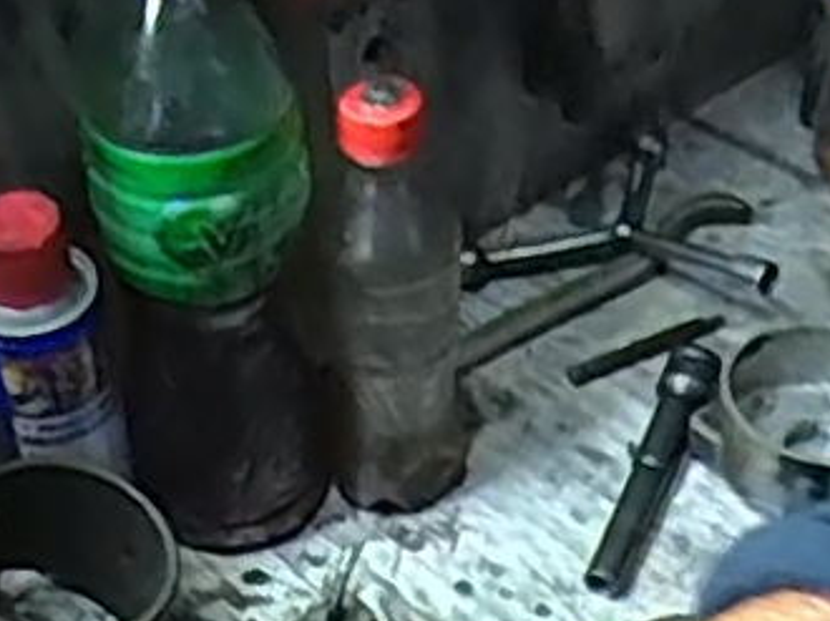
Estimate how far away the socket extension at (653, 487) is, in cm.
66.3
